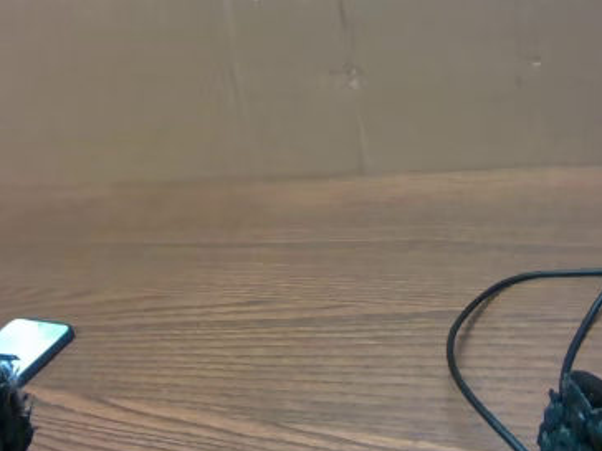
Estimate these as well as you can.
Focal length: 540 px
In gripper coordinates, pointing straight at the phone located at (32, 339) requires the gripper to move down.
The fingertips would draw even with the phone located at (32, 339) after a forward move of 28.6 cm.
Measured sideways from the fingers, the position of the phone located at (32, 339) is 22.6 cm left.
